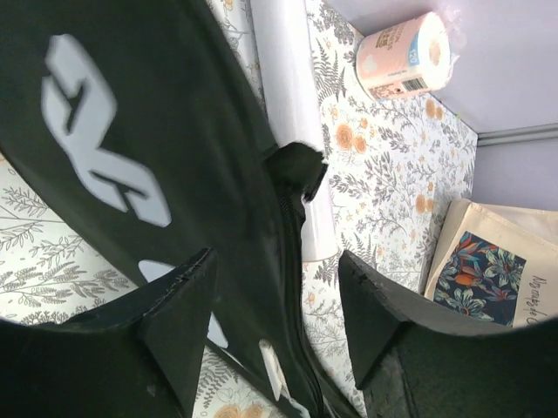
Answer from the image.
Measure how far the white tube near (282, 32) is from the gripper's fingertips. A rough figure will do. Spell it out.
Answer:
Three hundred twenty-one millimetres.
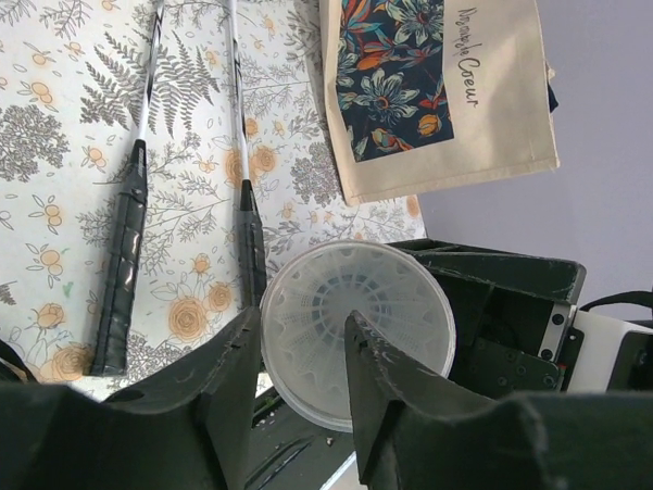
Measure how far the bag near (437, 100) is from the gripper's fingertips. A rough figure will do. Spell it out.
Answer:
Four hundred thirty-five millimetres.
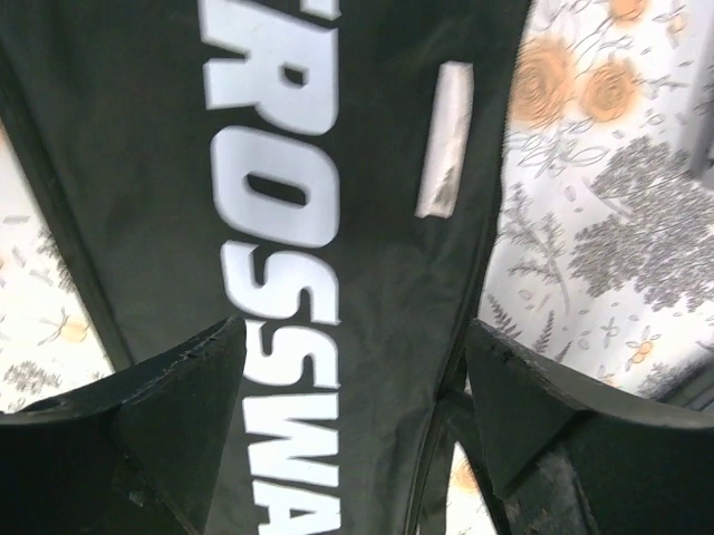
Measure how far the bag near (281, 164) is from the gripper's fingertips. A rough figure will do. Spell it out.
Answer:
Eighty-three millimetres.
